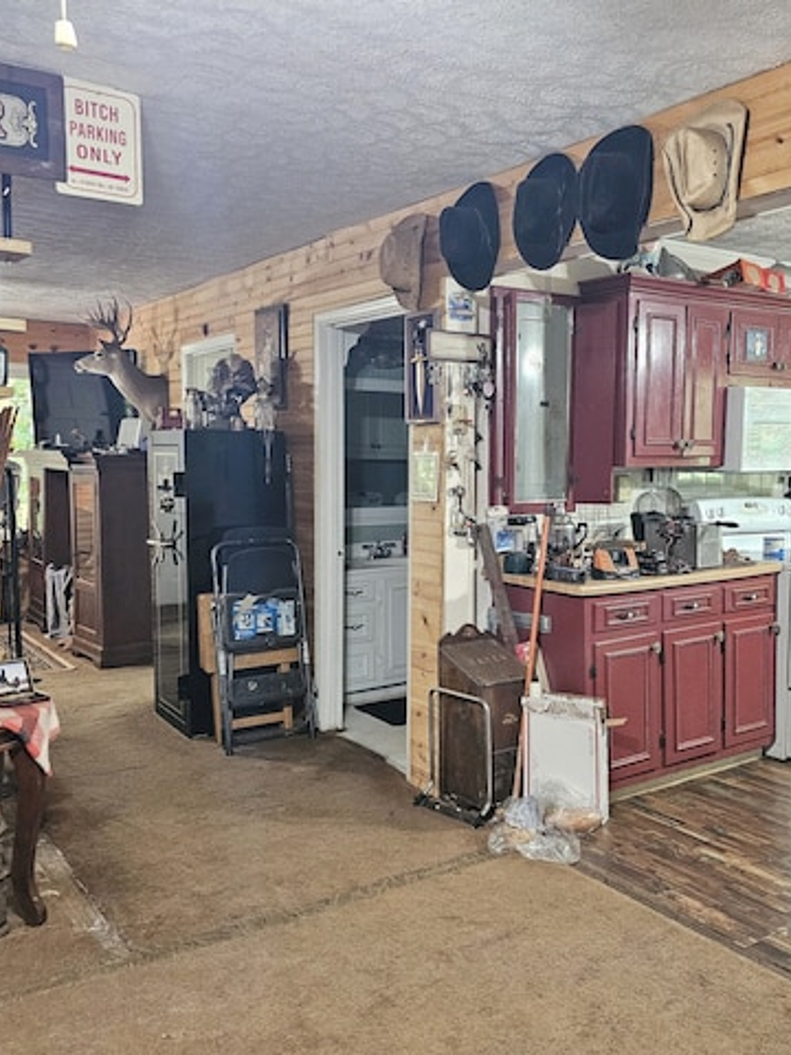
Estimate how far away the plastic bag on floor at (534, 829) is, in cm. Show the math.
Opposite edges: (487, 833), (581, 848)
Real size ≈ 35.2 cm
Apparent size = √((581 - 487)² + (848 - 833)²) = 95 px
Focal length ≈ 950 px
Depth = focal length · real size / apparent size = 950 · 35.2 / 95 = 352.0 cm
